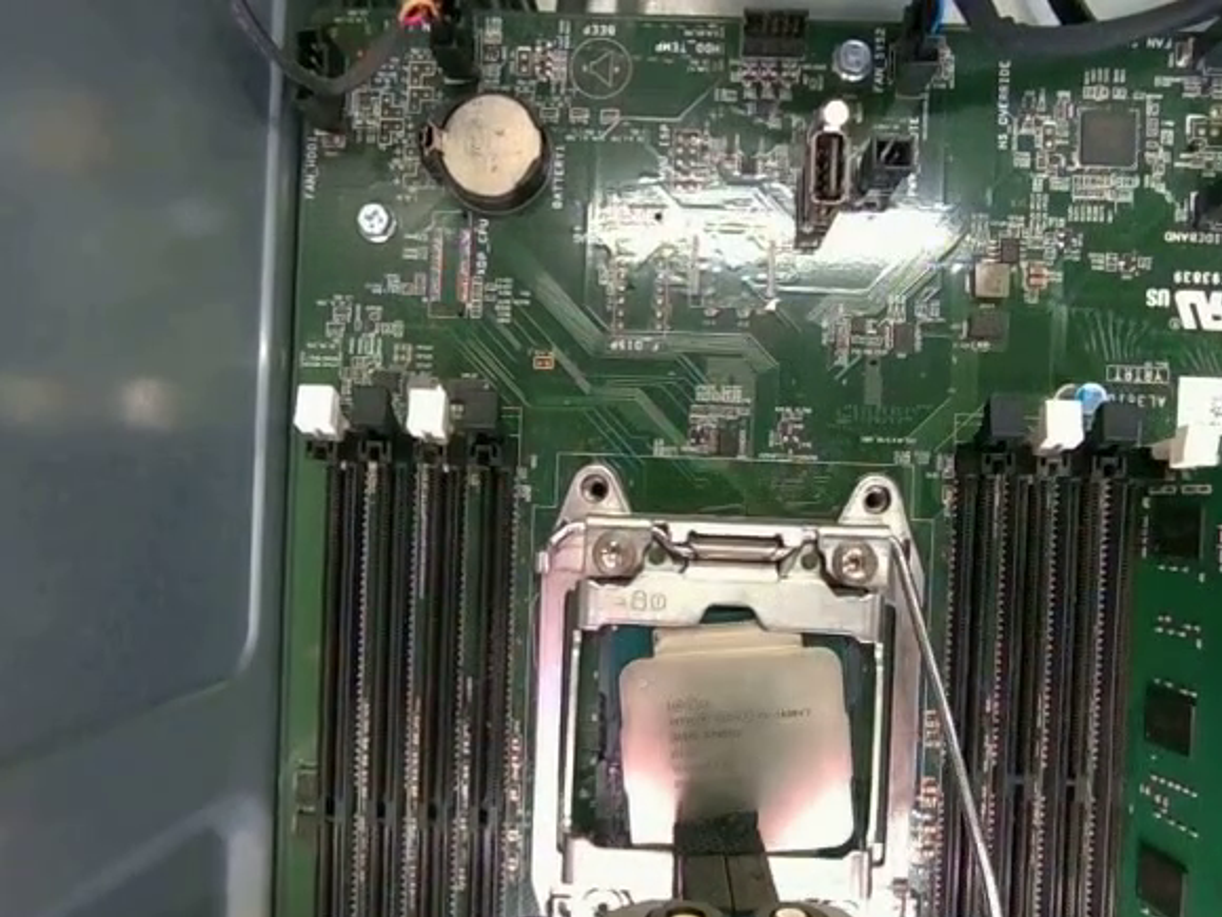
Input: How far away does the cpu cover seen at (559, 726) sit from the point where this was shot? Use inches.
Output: roughly 6.5 in
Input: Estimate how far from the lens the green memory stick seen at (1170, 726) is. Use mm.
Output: roughly 148 mm
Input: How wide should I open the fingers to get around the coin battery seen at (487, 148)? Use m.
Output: roughly 0.022 m
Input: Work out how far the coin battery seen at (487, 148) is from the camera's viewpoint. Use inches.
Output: roughly 6.4 in
